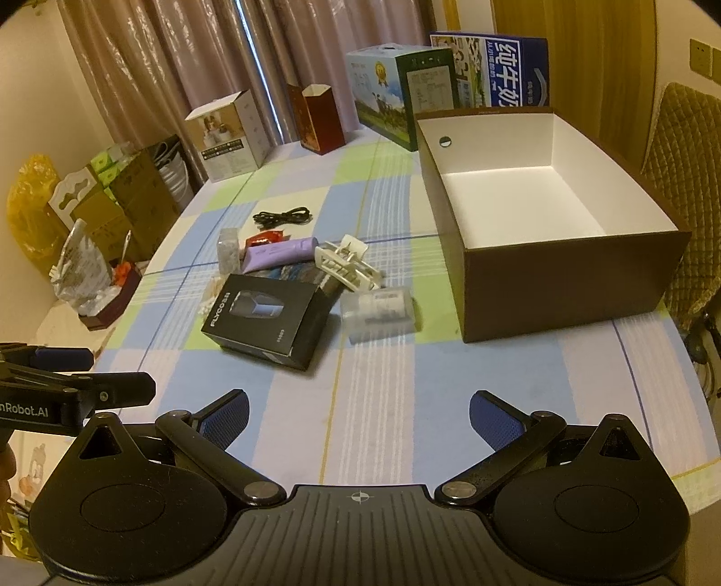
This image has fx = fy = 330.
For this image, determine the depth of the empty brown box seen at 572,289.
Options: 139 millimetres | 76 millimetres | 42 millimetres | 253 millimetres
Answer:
253 millimetres
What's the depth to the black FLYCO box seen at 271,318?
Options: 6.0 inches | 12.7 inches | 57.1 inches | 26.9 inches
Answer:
12.7 inches
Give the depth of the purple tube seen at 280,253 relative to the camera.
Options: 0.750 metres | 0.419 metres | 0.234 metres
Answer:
0.419 metres
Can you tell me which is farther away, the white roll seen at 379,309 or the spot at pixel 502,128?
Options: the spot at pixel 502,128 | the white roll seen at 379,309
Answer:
the spot at pixel 502,128
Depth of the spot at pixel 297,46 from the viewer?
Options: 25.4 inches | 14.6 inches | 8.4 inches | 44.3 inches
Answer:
44.3 inches
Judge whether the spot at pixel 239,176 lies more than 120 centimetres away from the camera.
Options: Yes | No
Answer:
No
